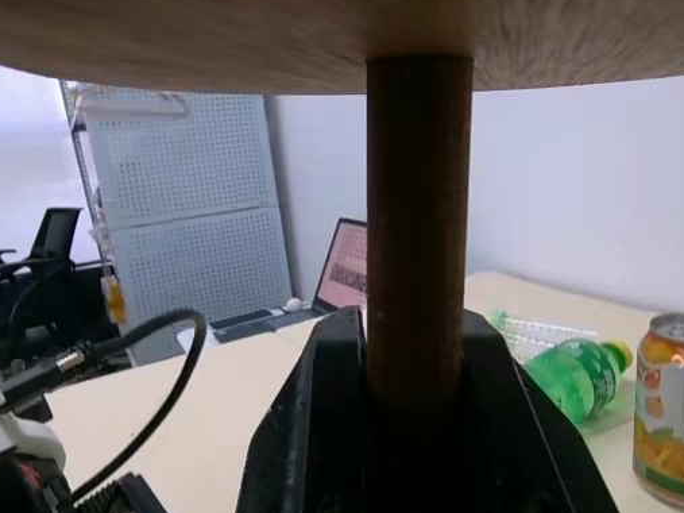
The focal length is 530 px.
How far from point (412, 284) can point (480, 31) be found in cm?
2.8

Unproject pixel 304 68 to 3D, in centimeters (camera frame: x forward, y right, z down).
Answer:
(6.7, -0.5, -2.4)

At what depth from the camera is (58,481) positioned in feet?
0.598

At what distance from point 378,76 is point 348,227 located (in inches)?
40.93

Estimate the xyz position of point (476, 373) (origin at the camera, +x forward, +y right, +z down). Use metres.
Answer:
(0.068, 0.017, 0.015)

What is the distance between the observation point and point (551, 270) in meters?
0.743

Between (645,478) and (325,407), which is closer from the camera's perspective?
(325,407)

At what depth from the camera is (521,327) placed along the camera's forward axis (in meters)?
0.549

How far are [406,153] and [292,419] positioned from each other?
3.4cm

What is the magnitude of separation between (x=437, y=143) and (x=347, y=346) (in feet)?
0.096

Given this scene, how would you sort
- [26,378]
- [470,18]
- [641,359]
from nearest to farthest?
[470,18]
[26,378]
[641,359]

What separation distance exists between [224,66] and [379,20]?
22 millimetres

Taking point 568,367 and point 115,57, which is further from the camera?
point 568,367

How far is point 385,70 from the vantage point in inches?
2.45

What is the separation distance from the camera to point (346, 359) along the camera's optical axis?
0.070 metres

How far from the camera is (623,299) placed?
653 mm

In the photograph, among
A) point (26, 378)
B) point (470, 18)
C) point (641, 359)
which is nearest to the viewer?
point (470, 18)

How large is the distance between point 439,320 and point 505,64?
3.4 cm

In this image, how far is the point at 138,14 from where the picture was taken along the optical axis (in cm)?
5.0

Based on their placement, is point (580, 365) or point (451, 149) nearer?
point (451, 149)

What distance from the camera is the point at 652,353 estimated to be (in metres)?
0.319

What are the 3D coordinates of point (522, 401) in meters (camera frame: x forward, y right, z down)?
(0.064, 0.022, 0.018)

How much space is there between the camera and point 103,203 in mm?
1208
